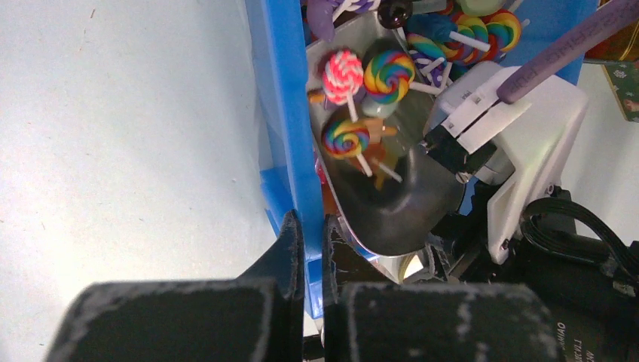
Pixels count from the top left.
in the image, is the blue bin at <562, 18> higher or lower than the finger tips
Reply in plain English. The blue bin at <562, 18> is higher in the image.
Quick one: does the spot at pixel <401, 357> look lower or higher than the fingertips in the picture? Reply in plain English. The spot at pixel <401, 357> is lower in the picture.
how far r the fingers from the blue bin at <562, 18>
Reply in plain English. From the fingertips, the distance to the blue bin at <562, 18> comes to 15.3 centimeters.
